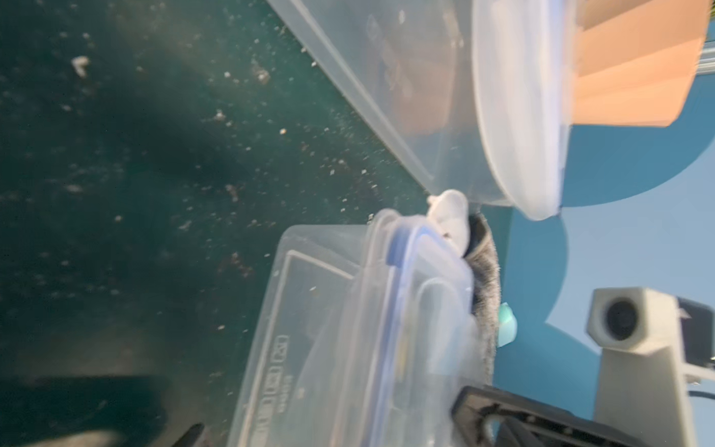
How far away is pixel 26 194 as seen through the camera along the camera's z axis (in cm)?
6.6

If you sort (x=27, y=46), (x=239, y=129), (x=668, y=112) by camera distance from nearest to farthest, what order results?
(x=27, y=46) → (x=239, y=129) → (x=668, y=112)

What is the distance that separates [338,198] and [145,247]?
0.09 metres

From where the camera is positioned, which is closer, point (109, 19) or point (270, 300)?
point (109, 19)

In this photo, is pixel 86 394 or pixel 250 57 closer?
pixel 86 394

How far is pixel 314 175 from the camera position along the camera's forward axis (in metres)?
0.14

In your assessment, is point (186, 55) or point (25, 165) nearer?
point (25, 165)

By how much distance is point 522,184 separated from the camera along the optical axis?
0.17m

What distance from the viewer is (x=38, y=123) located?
2.66 inches

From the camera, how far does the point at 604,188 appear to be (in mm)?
625

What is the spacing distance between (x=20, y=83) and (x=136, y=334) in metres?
0.06

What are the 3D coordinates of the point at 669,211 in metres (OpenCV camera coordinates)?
(0.525, -0.018, 0.581)

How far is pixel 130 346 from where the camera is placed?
8.5 centimetres

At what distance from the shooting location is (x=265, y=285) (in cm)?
12.2

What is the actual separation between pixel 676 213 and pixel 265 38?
0.73m

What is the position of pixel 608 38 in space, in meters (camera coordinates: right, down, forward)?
(0.250, -0.171, 0.348)

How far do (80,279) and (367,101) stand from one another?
13.4 centimetres

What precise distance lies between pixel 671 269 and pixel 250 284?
28.09 inches

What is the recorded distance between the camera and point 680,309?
0.17 meters

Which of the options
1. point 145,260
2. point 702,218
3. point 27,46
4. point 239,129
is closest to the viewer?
point 27,46

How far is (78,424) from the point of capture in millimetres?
76

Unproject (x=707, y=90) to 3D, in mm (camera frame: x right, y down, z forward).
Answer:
(592, -211, 592)

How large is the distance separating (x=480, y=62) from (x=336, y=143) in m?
0.07
